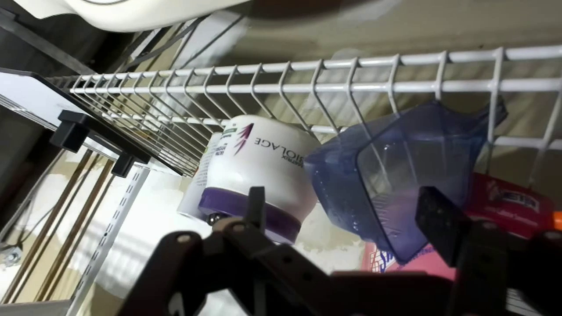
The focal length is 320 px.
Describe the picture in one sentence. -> Dark gripper fingers are in front of a white wire rack holding a white and purple Biolage container, a translucent blue plastic item and some red and pink items.
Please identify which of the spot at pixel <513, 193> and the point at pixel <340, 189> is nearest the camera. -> The point at pixel <340, 189>, it seems.
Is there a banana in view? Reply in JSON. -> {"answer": "no"}
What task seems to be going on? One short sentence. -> The gripper seems to be reaching for or placing something on the wire rack.
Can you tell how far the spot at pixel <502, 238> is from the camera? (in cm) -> Depth: 11.0 centimeters.
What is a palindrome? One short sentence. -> A palindrome is a word or phrase that reads the same forwards and backwards.
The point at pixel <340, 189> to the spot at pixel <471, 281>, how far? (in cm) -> Estimated: 10.0 centimeters.
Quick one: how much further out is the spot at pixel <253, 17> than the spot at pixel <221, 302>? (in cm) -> About 30.2 centimeters further away.
